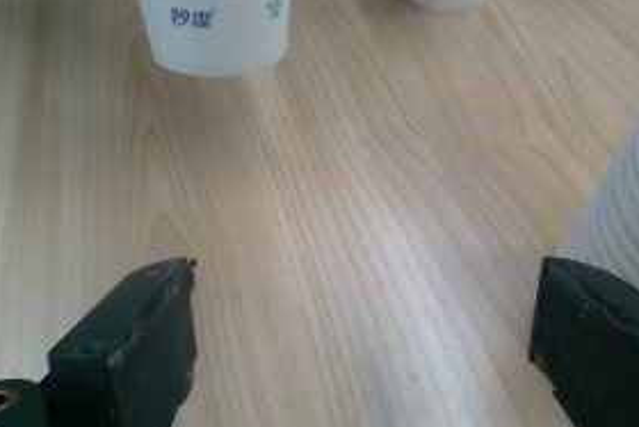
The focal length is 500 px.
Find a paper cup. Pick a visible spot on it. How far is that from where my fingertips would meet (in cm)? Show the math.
Where the fingertips would meet: pixel (362, 290), depth ≈ 11.2 cm
Paper cup: pixel (215, 28), depth ≈ 18.3 cm
Forward = object depth - fingertip depth = 18.3 - 11.2 = 7.1 cm
Right of the fingertips ≈ -4.8 cm
Down from the fingertips ≈ -9.3 cm
Total distance = √(forward² + right² + down²) = √(7.1² + (-4.8)² + (-9.3)²) = 12.6 cm
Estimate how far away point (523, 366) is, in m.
0.18
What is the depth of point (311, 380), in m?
0.18
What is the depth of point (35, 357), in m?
0.19
